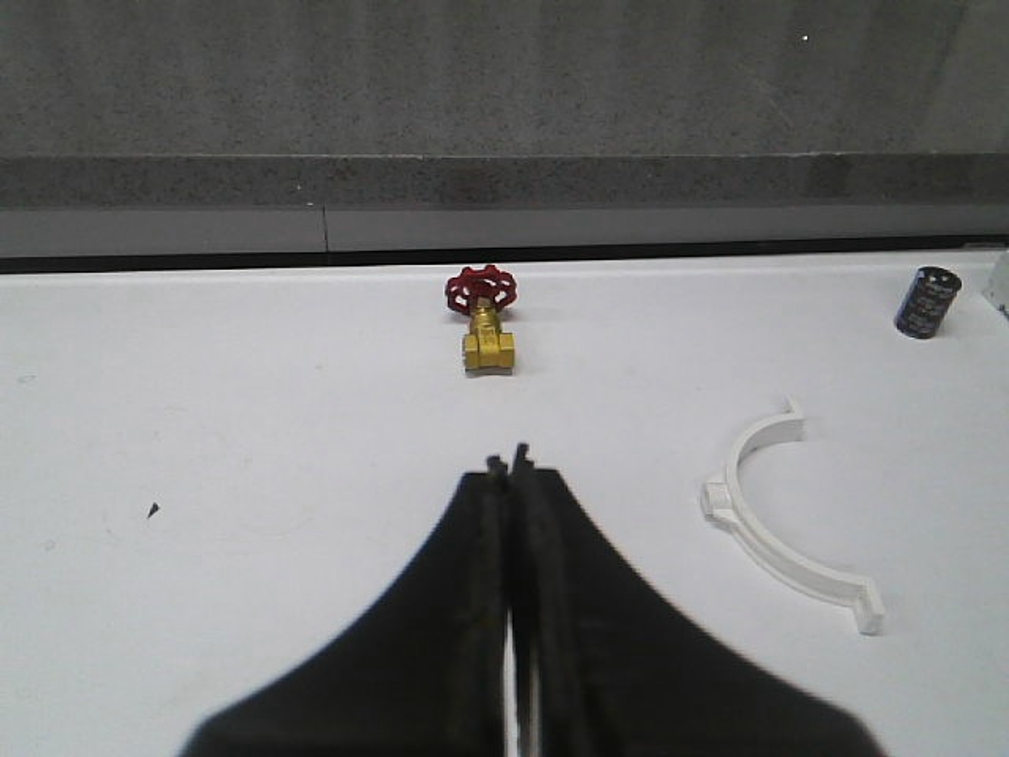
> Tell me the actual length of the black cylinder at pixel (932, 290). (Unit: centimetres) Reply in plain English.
around 5.1 cm
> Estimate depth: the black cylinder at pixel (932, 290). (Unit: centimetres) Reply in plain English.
Around 55.2 cm.
